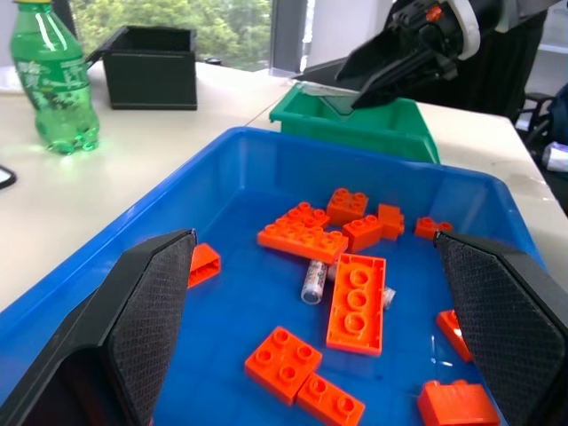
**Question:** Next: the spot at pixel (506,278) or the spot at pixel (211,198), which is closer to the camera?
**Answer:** the spot at pixel (506,278)

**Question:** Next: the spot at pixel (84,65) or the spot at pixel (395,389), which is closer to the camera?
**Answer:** the spot at pixel (395,389)

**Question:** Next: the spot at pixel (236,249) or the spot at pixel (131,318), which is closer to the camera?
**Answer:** the spot at pixel (131,318)

